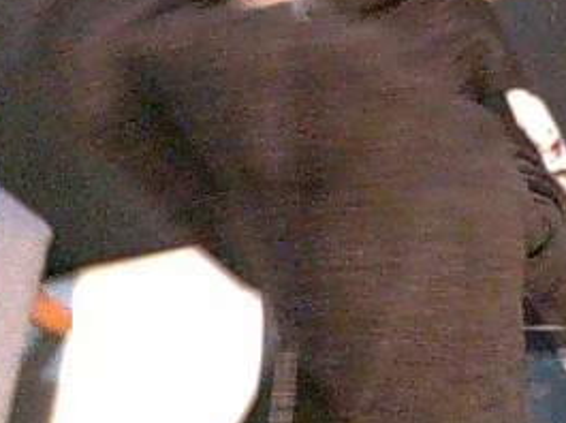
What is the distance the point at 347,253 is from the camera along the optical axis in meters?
0.066

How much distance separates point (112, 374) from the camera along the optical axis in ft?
3.322

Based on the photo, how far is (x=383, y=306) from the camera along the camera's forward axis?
0.065 metres

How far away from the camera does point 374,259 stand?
2.59 inches

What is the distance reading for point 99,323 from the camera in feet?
3.452

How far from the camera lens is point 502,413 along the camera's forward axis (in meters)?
0.065

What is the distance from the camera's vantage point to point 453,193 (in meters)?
0.067

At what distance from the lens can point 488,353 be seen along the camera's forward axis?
6.6 cm

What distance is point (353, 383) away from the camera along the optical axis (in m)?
0.066
